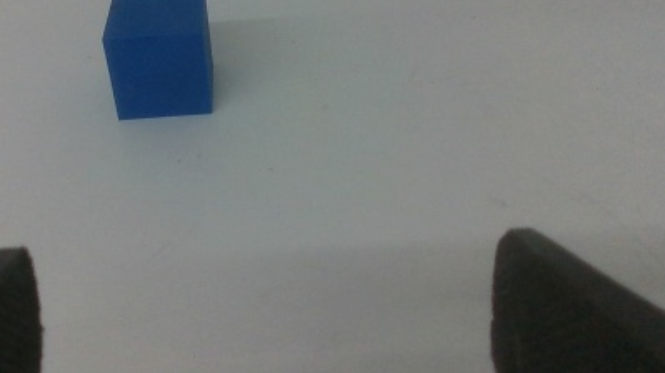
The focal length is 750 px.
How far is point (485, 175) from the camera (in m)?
0.34
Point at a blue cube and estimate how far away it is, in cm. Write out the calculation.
Position in the image: (155, 37)
Edges: (108, 57), (209, 49)
Span in pixels = sqrt((209 - 108)**2 + (57 - 49)**2) = 101 px
True span ~ 5.0 cm
Depth = focal length * true span / span in pixels = 750 * 5.0 / 101 = 37.1 cm
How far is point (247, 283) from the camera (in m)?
0.30
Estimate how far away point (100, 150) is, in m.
0.38
